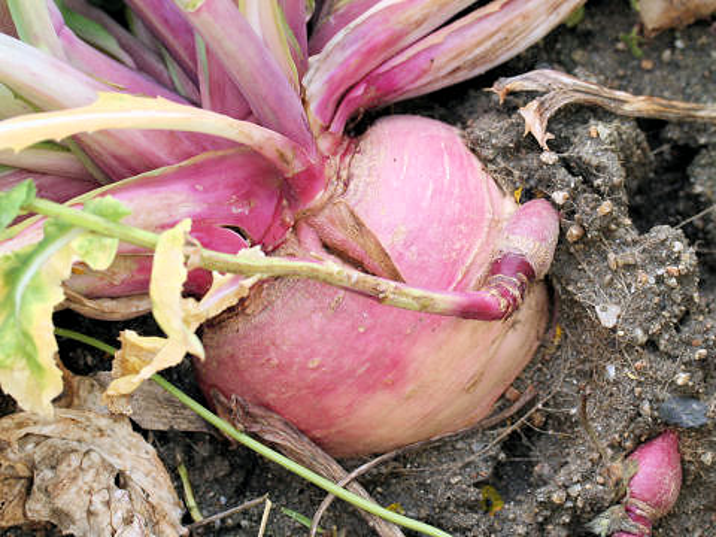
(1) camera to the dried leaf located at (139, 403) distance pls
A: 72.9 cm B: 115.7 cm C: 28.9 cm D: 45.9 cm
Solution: D
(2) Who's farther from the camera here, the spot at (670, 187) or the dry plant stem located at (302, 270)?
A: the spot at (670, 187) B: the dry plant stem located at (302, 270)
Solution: A
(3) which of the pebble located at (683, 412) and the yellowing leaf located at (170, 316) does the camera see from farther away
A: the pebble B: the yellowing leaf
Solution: A
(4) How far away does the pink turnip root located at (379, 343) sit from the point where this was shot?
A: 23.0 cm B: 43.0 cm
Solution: B
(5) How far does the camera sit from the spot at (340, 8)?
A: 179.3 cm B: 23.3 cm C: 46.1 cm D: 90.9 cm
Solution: C
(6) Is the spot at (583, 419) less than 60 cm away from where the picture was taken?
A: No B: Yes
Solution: B
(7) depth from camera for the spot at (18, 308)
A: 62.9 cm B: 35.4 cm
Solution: B
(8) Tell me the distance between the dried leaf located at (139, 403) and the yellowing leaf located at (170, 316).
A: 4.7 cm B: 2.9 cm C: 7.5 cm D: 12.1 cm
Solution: D
